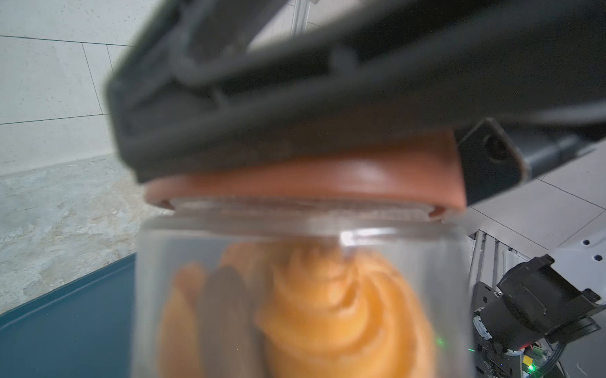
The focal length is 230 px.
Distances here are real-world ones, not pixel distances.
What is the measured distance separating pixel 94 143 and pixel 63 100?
0.088 m

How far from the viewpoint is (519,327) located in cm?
31.4

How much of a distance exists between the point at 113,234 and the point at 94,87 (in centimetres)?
29.2

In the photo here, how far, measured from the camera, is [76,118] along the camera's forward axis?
43.5 cm

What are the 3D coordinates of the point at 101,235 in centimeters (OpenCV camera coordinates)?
(-30.2, 6.6, 32.8)

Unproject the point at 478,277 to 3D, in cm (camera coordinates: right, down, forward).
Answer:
(36.0, 17.2, 46.7)

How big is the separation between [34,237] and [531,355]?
761mm

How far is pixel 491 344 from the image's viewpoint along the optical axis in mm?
339

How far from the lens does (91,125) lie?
0.458 metres

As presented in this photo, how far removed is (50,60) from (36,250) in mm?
302

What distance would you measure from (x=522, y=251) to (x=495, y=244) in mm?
71

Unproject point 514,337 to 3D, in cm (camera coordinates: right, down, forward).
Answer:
(30.2, 19.8, 32.0)

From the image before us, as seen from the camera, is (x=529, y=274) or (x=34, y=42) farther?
(x=34, y=42)

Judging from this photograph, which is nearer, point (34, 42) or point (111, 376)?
point (111, 376)

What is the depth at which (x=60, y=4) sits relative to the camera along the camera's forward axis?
0.364 meters

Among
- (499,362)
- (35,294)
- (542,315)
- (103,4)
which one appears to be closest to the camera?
(35,294)

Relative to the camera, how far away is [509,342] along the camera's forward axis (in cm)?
32.7

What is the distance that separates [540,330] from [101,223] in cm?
63.9

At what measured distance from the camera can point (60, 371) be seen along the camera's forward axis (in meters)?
0.206

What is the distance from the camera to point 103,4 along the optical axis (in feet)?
1.315

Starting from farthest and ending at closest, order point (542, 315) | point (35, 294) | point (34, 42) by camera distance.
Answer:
point (34, 42), point (542, 315), point (35, 294)

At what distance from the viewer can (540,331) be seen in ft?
0.964

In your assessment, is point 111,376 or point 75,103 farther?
point 75,103
